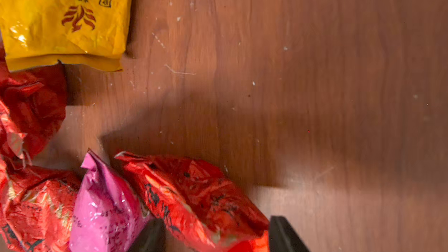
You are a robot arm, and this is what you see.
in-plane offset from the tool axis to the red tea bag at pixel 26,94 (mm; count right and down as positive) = (-106, -30)
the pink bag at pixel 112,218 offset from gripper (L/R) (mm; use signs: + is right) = -54
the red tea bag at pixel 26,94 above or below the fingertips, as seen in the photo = above
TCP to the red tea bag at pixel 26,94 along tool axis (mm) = 54
